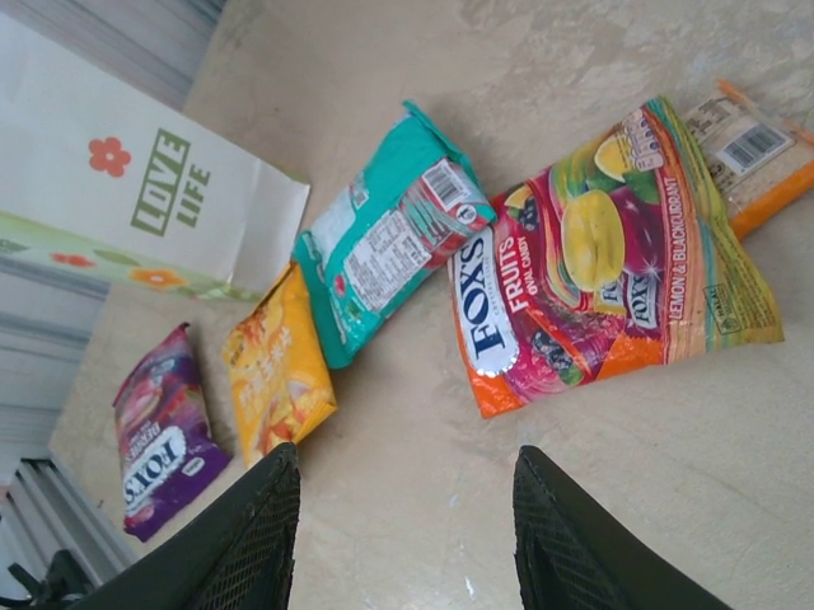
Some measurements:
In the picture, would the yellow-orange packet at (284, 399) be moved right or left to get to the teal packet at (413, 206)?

right

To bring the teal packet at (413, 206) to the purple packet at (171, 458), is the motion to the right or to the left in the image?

left

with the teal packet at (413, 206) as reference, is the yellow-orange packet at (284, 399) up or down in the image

down

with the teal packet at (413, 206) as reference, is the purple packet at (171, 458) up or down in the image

down

